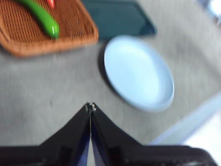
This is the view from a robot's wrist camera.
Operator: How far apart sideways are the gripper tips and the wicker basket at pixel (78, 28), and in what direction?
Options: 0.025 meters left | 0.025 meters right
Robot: 0.025 meters left
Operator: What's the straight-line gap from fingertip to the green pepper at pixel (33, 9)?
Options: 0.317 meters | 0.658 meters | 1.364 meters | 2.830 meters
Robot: 0.317 meters
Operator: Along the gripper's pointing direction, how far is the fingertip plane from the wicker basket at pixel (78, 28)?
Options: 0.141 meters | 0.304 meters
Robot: 0.304 meters
